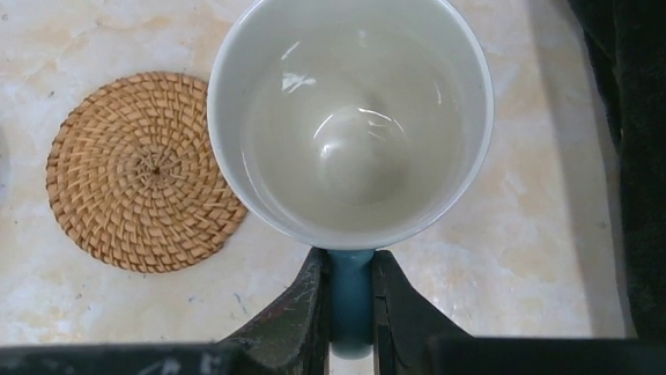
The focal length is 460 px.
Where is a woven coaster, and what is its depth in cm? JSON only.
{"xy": [145, 171], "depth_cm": 23.5}
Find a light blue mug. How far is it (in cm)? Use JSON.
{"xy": [349, 108], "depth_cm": 15.5}
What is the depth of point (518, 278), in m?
0.25
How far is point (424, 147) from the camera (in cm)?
15.0
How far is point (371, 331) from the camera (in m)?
0.12
